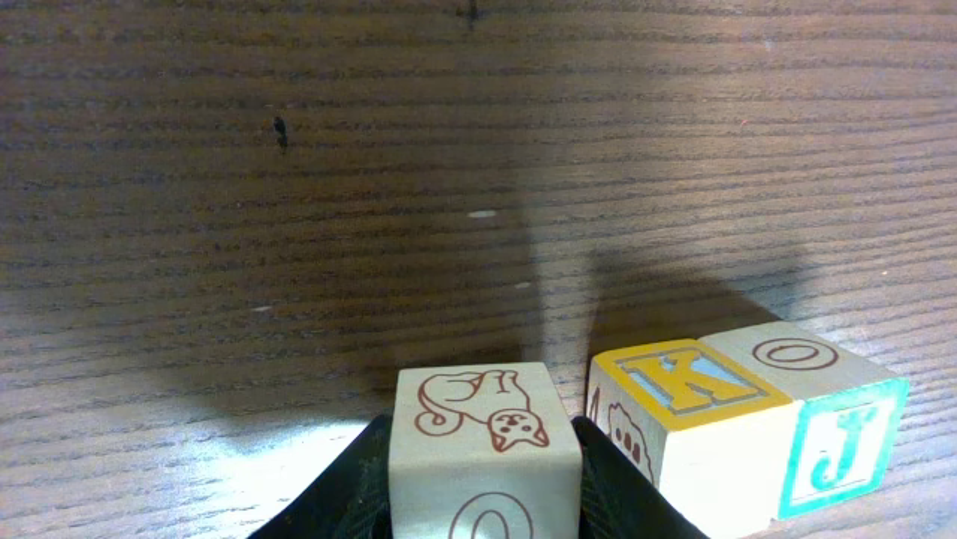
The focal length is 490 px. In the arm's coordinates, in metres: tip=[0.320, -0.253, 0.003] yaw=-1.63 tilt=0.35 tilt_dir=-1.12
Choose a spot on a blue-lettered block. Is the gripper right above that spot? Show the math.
Blue-lettered block: pixel (848, 391)
Where the gripper would land: (477, 442)
Offset right in the image ≈ 0.069 m
Offset up in the image ≈ 0.011 m
Image right, in the arm's axes = (cos(yaw), sin(yaw)) = (cos(-1.63), sin(-1.63)) = (-0.059, -0.998)
Image up, in the arm's axes = (-sin(yaw), cos(yaw)) = (0.998, -0.059)
Move = offset right × image right + offset up × image up = 0.069 × (-0.059, -0.998) + 0.011 × (0.998, -0.059) = (0.007, -0.070) m
Goal = tip + move = (0.320, -0.253) + (0.007, -0.070) = (0.327, -0.323) m
Length of the move = √(0.007² + (-0.070)²) = 0.070 m
Lined up (within 0.02 m)? 0.070 ≥ 0.02, so no
